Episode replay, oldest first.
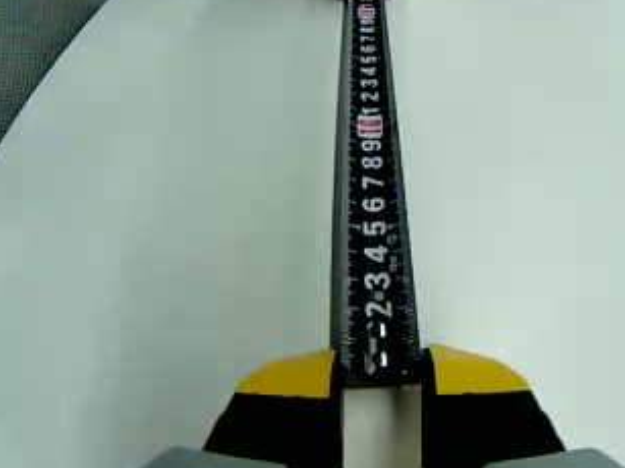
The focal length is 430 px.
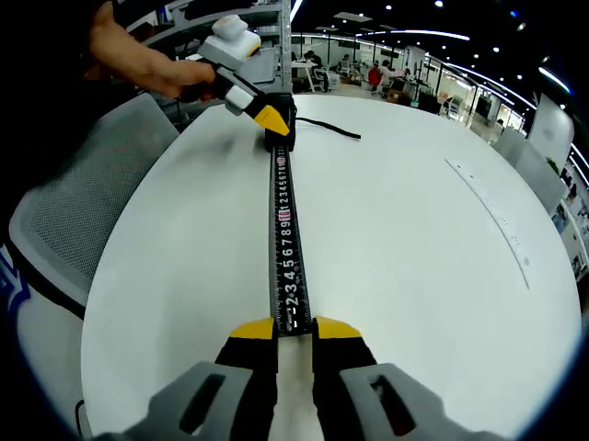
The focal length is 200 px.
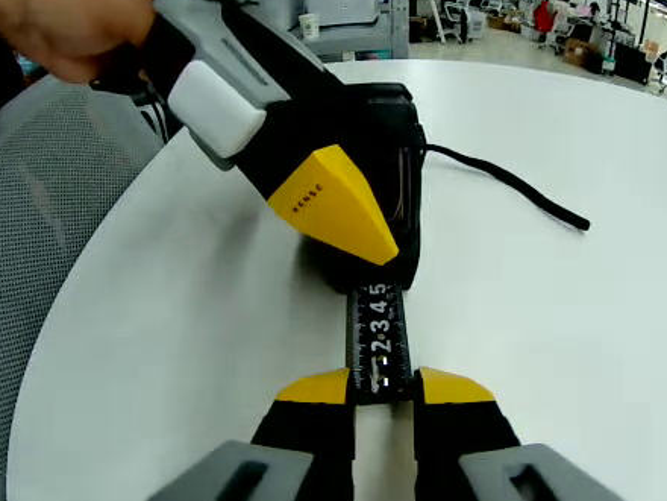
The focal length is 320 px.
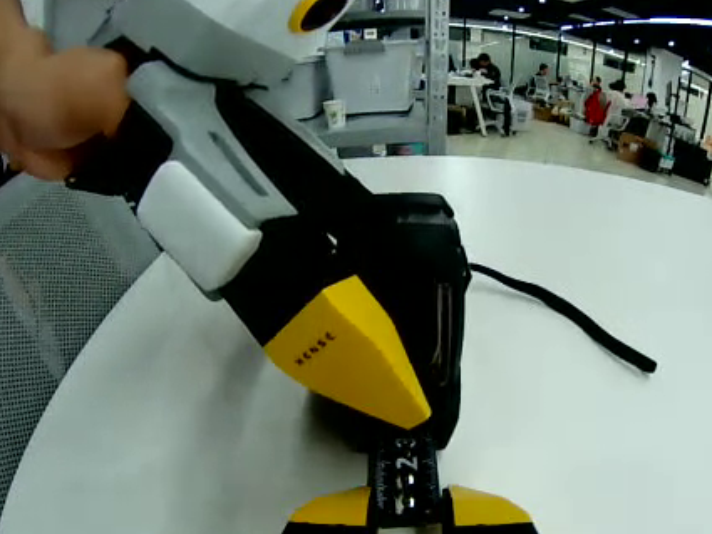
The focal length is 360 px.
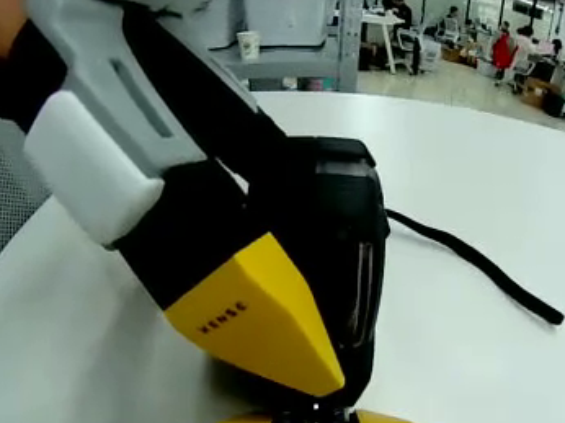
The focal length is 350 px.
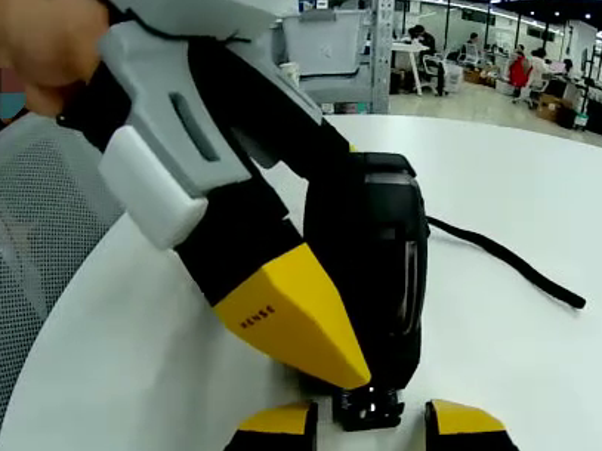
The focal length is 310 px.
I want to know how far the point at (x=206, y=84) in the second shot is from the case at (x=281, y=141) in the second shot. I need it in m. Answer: 0.141 m
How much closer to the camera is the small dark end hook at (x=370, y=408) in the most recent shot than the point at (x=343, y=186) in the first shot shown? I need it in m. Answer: 0.050 m
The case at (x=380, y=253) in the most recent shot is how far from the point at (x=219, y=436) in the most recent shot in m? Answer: 0.109 m
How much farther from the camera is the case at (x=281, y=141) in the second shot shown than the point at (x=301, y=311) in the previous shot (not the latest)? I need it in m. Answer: 0.182 m
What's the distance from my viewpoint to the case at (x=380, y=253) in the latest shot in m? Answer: 0.100 m
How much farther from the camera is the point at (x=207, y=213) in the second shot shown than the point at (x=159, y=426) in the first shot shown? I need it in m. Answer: 0.064 m
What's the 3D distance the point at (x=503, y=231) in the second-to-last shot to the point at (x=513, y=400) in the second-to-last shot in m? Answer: 0.138 m
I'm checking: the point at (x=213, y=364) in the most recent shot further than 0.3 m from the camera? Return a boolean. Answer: false
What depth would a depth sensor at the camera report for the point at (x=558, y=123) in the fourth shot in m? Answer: 4.587 m
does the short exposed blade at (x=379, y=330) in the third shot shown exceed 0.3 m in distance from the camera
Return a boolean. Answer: false
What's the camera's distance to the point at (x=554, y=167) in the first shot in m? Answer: 0.165 m
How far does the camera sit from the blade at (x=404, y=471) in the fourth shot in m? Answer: 0.107 m
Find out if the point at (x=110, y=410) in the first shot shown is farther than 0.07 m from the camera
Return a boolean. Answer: true
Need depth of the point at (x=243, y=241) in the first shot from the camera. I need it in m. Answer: 0.172 m
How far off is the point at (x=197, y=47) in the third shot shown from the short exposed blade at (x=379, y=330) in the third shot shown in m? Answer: 0.130 m
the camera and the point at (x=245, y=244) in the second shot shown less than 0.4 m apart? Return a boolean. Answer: true
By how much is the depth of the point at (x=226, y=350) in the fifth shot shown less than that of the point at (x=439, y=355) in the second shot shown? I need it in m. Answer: 0.026 m
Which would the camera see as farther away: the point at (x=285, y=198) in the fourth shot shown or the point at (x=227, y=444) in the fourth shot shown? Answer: the point at (x=227, y=444) in the fourth shot shown
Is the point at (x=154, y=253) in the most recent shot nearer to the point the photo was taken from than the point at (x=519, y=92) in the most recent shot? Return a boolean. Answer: true
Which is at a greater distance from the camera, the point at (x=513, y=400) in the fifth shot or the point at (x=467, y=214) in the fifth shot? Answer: the point at (x=467, y=214) in the fifth shot
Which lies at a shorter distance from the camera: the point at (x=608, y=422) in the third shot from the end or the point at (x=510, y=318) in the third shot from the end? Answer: the point at (x=608, y=422) in the third shot from the end
